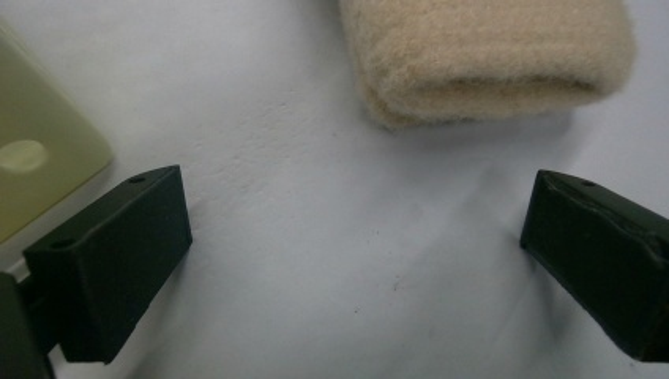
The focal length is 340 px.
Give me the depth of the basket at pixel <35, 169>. It's about 8.4 centimeters away.
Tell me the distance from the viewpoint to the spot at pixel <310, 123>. Around 11.2 centimeters.
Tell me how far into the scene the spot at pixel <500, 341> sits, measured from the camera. Maybe 8.7 centimeters.
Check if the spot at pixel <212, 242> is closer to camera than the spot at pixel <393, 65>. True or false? false
